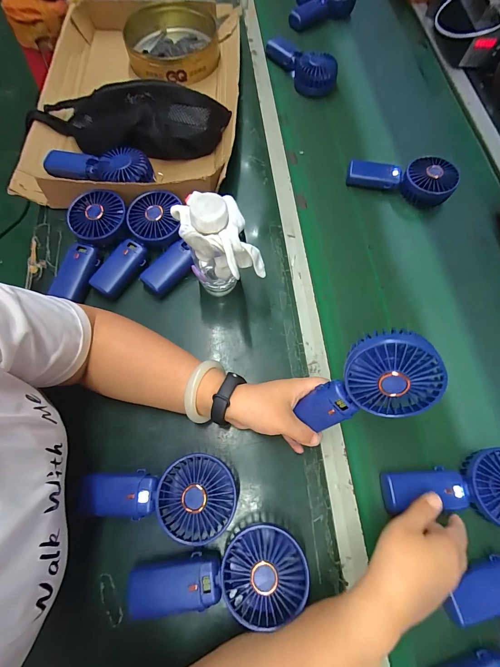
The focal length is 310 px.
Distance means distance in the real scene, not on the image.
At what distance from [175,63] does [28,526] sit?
2.389 feet

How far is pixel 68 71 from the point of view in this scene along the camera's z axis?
0.66 meters

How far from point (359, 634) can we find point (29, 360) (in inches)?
14.55

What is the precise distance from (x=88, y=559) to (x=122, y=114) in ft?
2.03

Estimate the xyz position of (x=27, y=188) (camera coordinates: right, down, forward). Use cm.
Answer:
(-35.3, -23.1, 48.6)

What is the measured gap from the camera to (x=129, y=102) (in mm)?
481

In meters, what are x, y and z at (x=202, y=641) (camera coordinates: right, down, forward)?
(-0.050, 0.323, 0.321)

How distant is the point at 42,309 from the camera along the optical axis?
300 mm

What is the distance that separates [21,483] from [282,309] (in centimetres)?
35.0

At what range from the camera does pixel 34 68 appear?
1.00m

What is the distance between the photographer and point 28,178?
48.9 centimetres

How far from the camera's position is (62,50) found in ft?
2.06

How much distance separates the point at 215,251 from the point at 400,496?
0.36 meters

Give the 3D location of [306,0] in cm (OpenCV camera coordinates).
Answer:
(13.3, -77.5, 71.3)

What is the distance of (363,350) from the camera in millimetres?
287

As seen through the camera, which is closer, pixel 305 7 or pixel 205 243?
pixel 205 243

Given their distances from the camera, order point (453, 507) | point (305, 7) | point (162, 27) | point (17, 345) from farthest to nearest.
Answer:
point (305, 7) > point (162, 27) > point (453, 507) > point (17, 345)

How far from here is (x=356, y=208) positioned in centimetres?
55.6

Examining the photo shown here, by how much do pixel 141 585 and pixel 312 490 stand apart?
0.21 meters

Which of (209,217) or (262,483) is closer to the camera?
(209,217)

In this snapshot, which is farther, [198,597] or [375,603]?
[198,597]

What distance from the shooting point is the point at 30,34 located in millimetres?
933

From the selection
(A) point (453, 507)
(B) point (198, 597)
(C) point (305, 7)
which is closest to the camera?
(B) point (198, 597)
